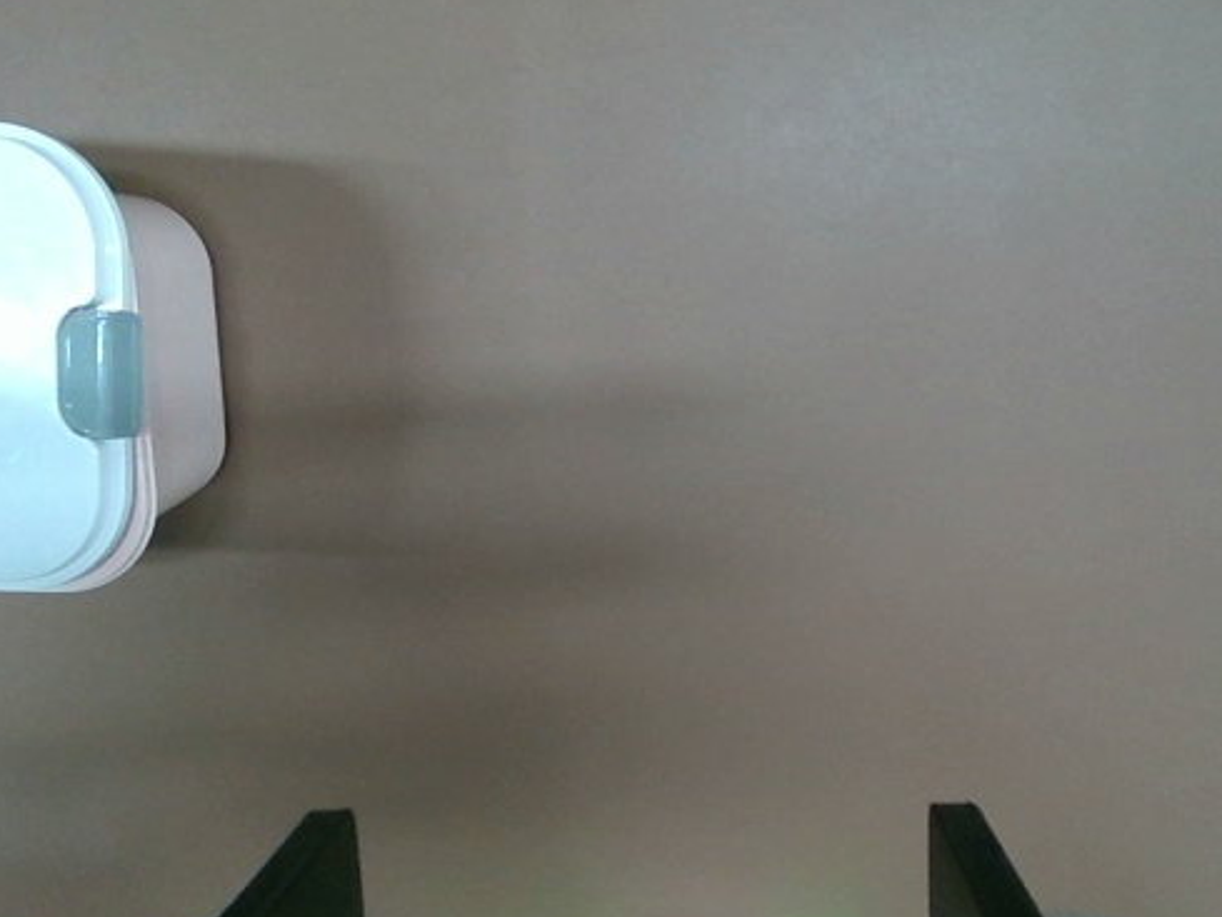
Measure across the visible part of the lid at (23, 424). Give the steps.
Physical size ≈ 23.8 cm
Opposite edges: (23, 131), (23, 588)
Size in the image = 588 − 131 = 457 px
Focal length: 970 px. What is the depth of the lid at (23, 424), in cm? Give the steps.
Distance = focal length × physical size ÷ size in the image = 970 × 23.8 ÷ 457 = 50.5 cm
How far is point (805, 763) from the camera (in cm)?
70.0
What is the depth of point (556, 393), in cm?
64.1
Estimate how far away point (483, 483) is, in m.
0.658
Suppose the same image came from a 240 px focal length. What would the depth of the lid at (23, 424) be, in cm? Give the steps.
Distance = focal length × physical size ÷ size in the image = 240 × 23.8 ÷ 457 = 12.5 cm
